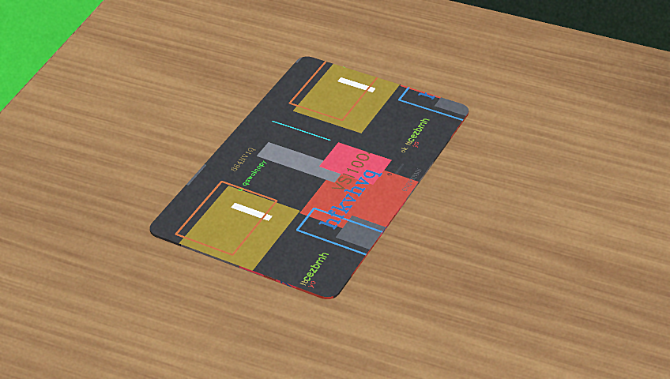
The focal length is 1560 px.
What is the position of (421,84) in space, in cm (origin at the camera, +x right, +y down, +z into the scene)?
(2.5, -3.0, 44.7)

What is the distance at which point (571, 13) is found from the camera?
2.058 ft

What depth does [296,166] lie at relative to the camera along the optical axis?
417mm

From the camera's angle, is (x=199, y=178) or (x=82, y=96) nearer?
(x=199, y=178)

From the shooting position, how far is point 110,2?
1.562 ft

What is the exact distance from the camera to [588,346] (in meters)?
0.370

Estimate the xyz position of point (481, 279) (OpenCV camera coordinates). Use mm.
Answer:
(36, 22, 387)

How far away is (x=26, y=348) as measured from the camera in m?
0.368

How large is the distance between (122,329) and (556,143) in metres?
0.133

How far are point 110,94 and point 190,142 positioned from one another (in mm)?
32

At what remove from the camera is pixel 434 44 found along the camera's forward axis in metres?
0.461

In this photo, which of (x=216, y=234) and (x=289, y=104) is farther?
(x=289, y=104)

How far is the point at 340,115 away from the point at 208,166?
4.2cm

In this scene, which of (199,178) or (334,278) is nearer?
(334,278)

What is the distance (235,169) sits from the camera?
416mm

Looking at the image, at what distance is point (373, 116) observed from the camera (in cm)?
43.4

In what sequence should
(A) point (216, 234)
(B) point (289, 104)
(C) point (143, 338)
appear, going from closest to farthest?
(C) point (143, 338) → (A) point (216, 234) → (B) point (289, 104)

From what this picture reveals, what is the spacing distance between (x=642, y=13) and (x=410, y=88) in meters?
0.202

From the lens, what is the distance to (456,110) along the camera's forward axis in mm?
436

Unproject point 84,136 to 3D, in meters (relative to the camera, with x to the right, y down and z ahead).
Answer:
(-0.069, -0.015, 0.428)

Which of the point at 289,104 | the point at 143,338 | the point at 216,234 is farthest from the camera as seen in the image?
the point at 289,104

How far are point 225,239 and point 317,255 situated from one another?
0.024m
